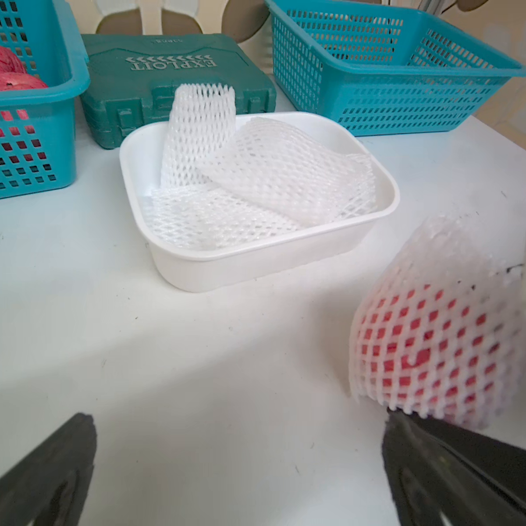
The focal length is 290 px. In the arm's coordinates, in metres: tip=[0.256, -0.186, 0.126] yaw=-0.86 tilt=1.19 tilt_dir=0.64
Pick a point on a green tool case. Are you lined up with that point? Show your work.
Green tool case: pixel (140, 68)
Going straight down, the gripper lands at: (209, 478)
Offset right in the picture ≈ -0.118 m
Offset up in the picture ≈ 0.390 m
Picture right, in the arm's axes = (cos(yaw), sin(yaw)) = (cos(-0.86), sin(-0.86)) = (0.652, -0.758)
Picture up, in the arm's axes = (-sin(yaw), cos(yaw)) = (0.758, 0.652)
Move = offset right × picture right + offset up × picture up = -0.118 × (0.652, -0.758) + 0.390 × (0.758, 0.652) = (0.219, 0.344) m
Goal = tip + move = (0.256, -0.186) + (0.219, 0.344) = (0.475, 0.158) m
Distance to move = √(0.219² + 0.344²) = 0.408 m
Lined up (within 0.02 m)? 0.408 ≥ 0.02, so no
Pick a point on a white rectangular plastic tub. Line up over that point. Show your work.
White rectangular plastic tub: pixel (198, 271)
Going straight down, the gripper lands at: (209, 478)
Offset right in the picture ≈ -0.019 m
Offset up in the picture ≈ 0.121 m
Picture right, in the arm's axes = (cos(yaw), sin(yaw)) = (cos(-0.86), sin(-0.86)) = (0.652, -0.758)
Picture up, in the arm's axes = (-sin(yaw), cos(yaw)) = (0.758, 0.652)
Move = offset right × picture right + offset up × picture up = -0.019 × (0.652, -0.758) + 0.121 × (0.758, 0.652) = (0.079, 0.093) m
Goal = tip + move = (0.256, -0.186) + (0.079, 0.093) = (0.335, -0.093) m
Distance to move = √(0.079² + 0.093²) = 0.122 m
Lined up already (within 0.02 m)? 0.122 ≥ 0.02, so no
